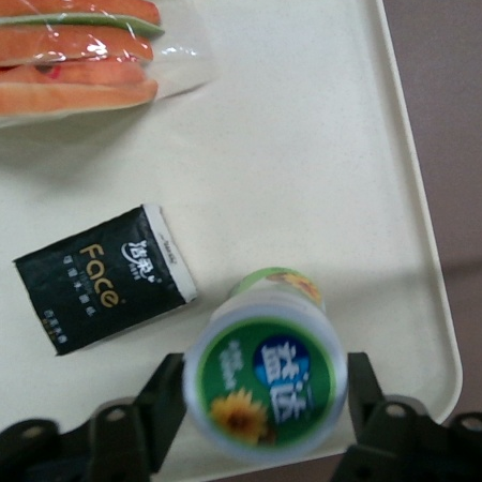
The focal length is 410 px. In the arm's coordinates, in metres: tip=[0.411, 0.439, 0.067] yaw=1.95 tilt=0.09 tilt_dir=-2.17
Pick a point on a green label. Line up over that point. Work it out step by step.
Green label: at (266, 380)
Where the gripper would land: (270, 367)
Gap right in the picture ≈ 0.001 m
Gap up in the picture ≈ 0.006 m, ignoring height (the point only appears below the landing spot because of the viewpoint)
Picture right, in the arm's axes = (cos(yaw), sin(yaw)) = (cos(1.95), sin(1.95)) = (-0.370, 0.929)
Picture up, in the arm's axes = (-sin(yaw), cos(yaw)) = (-0.929, -0.370)
Move = gap right * picture right + gap up * picture up = 0.001 * (-0.370, 0.929) + 0.006 * (-0.929, -0.370) = (-0.006, -0.001) m
New position = tip + move = (0.411, 0.439) + (-0.006, -0.001) = (0.405, 0.438) m
Distance to move = sqrt((-0.006)^2 + (-0.001)^2) = 0.006 m
Lined up already (within 0.02 m)? 0.006 < 0.02, so yes
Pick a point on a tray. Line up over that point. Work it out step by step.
Tray: at (303, 160)
Where the gripper would land: (270, 367)
Gap right in the picture ≈ 0.011 m
Gap up in the picture ≈ 0.085 m
Picture right, in the arm's axes = (cos(yaw), sin(yaw)) = (cos(1.95), sin(1.95)) = (-0.370, 0.929)
Picture up, in the arm's axes = (-sin(yaw), cos(yaw)) = (-0.929, -0.370)
Move = gap right * picture right + gap up * picture up = 0.011 * (-0.370, 0.929) + 0.085 * (-0.929, -0.370) = (-0.083, -0.021) m
New position = tip + move = (0.411, 0.439) + (-0.083, -0.021) = (0.328, 0.418) m
Distance to move = sqrt((-0.083)^2 + (-0.021)^2) = 0.086 m
Lined up already (within 0.02 m)? 0.086 >= 0.02, so no
